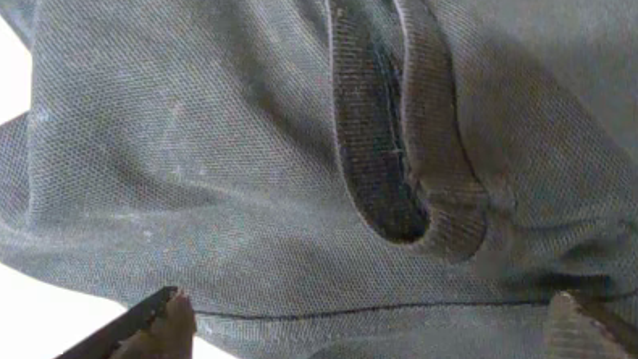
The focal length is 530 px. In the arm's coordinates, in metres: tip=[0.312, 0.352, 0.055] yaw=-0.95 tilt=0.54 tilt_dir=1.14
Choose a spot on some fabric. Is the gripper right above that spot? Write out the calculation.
Fabric: at (454, 78)
Going straight down, the gripper lands at: (415, 264)
Error right in the image: about 0.012 m
Error up in the image: about 0.046 m
Image right, in the arm's axes = (cos(yaw), sin(yaw)) = (cos(-0.95), sin(-0.95)) = (0.582, -0.813)
Image up, in the arm's axes = (-sin(yaw), cos(yaw)) = (0.813, 0.582)
Move = error right * image right + error up * image up = 0.012 * (0.582, -0.813) + 0.046 * (0.813, 0.582) = (0.044, 0.017) m
New position = tip + move = (0.312, 0.352) + (0.044, 0.017) = (0.356, 0.369) m
Length of the move = sqrt(0.044^2 + 0.017^2) = 0.047 m
Lined up (within 0.02 m)? 0.047 >= 0.02, so no
